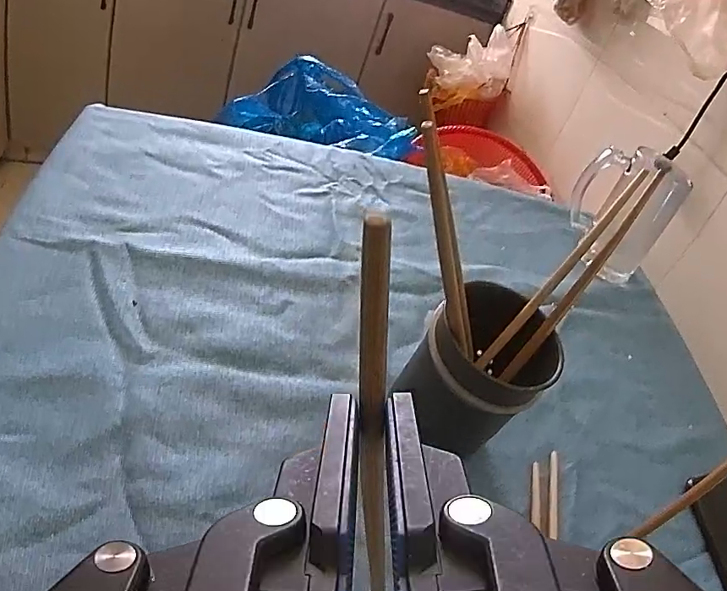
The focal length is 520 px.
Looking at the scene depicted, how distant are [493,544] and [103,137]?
1.721ft

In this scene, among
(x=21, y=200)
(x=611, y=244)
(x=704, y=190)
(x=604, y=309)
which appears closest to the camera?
(x=611, y=244)

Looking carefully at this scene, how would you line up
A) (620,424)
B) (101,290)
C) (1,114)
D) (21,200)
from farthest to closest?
(1,114)
(620,424)
(21,200)
(101,290)

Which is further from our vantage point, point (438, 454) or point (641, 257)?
point (641, 257)

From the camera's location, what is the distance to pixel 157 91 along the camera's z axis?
1351mm

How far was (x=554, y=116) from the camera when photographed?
1.054 m

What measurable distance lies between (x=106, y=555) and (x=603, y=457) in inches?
15.79

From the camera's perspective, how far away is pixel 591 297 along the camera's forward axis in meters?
0.536

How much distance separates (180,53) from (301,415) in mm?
1300

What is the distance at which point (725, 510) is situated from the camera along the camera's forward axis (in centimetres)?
35.8

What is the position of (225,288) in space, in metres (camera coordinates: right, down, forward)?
(-0.104, -0.005, 0.384)

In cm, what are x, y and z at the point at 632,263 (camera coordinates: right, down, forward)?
(32.5, -3.7, 56.8)

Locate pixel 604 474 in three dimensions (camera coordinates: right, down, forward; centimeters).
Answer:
(19.1, 14.5, 36.7)

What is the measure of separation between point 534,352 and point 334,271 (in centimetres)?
18.9

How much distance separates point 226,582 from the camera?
6.4cm

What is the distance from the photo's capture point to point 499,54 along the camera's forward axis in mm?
1137

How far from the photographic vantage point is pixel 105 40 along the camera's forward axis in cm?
120.8

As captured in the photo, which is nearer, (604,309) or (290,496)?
(290,496)

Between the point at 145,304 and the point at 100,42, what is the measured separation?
126.8cm

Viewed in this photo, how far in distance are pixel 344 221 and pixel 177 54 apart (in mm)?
1113

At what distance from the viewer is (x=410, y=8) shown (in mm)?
1270

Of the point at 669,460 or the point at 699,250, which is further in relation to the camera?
the point at 699,250

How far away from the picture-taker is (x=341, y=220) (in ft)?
1.600
